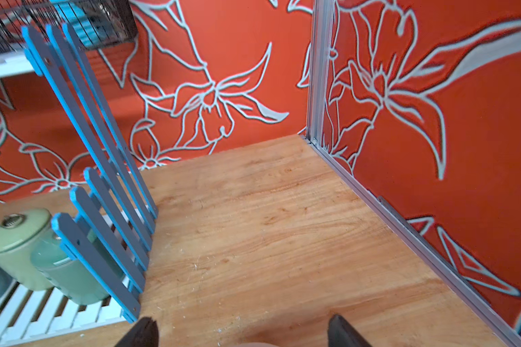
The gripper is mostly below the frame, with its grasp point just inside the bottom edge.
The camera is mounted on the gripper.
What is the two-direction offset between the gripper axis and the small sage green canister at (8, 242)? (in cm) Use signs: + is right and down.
[-29.2, 8.5]

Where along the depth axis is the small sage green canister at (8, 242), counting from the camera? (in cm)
28.5

